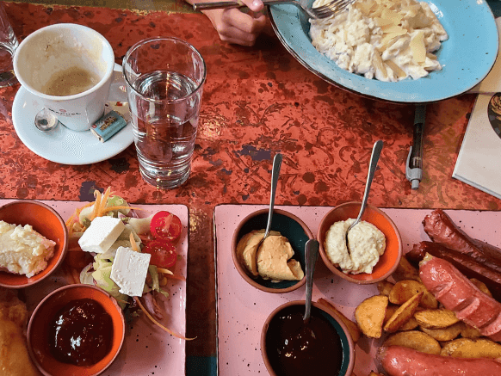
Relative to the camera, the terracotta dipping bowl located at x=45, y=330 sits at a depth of 0.342 m.
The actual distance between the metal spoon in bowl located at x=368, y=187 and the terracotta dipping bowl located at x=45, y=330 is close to 0.284 m.
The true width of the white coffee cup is 0.083 m.
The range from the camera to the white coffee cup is 0.423 m.
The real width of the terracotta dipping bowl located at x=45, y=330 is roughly 0.078 m.
